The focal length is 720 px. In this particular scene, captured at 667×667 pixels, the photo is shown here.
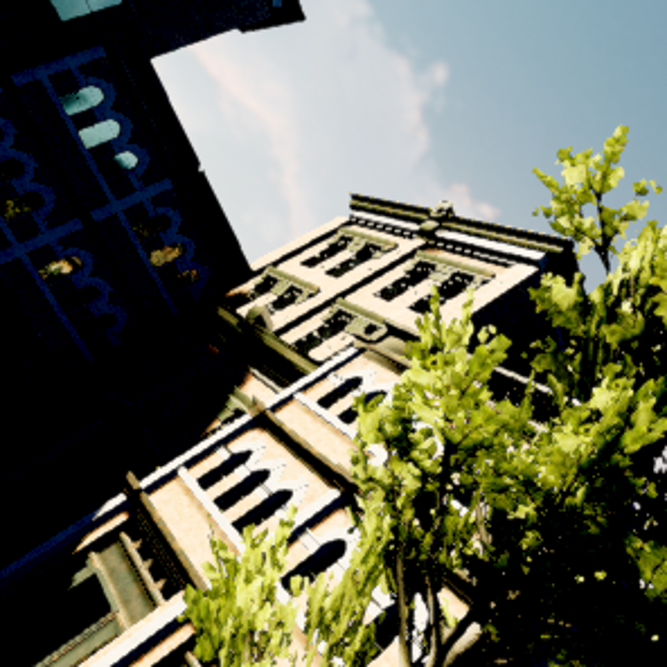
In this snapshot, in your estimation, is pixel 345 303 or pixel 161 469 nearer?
pixel 161 469

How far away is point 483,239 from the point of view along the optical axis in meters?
21.0

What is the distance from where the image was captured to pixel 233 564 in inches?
237

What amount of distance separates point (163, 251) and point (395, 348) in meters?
10.4

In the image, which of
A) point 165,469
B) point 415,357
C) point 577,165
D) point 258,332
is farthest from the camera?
point 258,332

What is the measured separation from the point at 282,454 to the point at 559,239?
921cm

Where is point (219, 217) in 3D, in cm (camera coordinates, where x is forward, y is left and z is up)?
(2450, 346, 378)

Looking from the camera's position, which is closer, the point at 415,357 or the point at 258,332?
the point at 415,357

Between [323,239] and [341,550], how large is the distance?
1617 centimetres

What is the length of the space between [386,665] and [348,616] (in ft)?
12.2

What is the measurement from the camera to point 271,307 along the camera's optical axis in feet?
76.8

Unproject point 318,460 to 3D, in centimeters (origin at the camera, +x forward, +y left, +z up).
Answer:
(1399, 17, -240)

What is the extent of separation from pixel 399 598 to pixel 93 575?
8601mm

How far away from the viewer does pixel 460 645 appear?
21.9 ft

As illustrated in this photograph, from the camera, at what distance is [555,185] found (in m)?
8.35

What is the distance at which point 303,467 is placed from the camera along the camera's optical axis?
1418 cm

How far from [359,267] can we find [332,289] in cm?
165

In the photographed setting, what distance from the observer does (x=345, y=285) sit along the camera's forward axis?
22097mm

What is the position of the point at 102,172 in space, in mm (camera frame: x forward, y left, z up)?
(22835, 6507, 4750)

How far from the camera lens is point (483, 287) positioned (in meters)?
18.6

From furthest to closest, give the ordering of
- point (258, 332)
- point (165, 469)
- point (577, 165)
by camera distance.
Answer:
point (258, 332)
point (165, 469)
point (577, 165)

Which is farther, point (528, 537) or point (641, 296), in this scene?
point (641, 296)

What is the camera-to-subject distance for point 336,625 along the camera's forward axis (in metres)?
6.67
